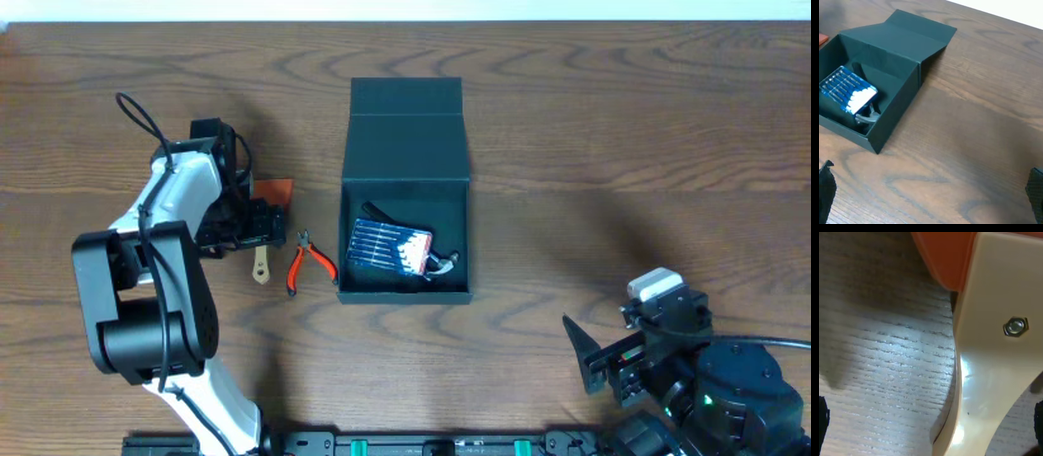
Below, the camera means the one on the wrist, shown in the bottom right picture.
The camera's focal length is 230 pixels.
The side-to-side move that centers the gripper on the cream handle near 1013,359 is 2.6 cm to the right.
